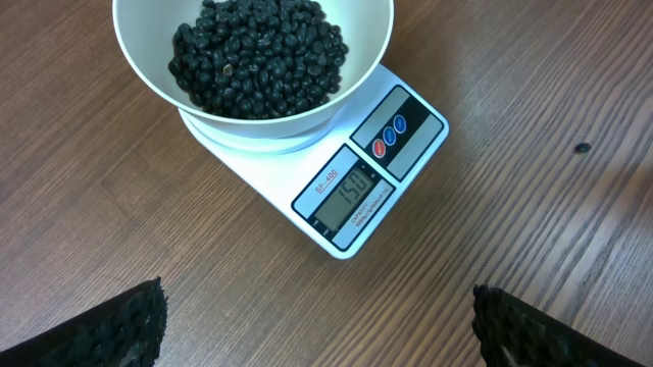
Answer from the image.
**Answer this for the image: point 251,81 closer to the camera than point 38,84?
Options: No | Yes**
Yes

**Point 85,142 is how far from the camera?
Options: 5.1 inches | 7.4 inches | 10.8 inches**
10.8 inches

**Is point 83,172 out past 5 inches from the camera?
Options: No | Yes**
Yes

**what's the real distance point 38,84 to point 559,343
Options: 15.3 inches | 8.0 inches**
15.3 inches

**I'd like to know which is nearer the camera: point 459,94 or point 203,58.
Options: point 459,94 | point 203,58**
point 203,58

**How far does point 559,343 lie from the point of view of this shot?
Options: 1.2 inches | 2.6 inches**
2.6 inches

**Please estimate how far point 203,58 lies from point 85,142.
Options: 16.0 inches | 5.2 inches | 9.1 inches**
5.2 inches

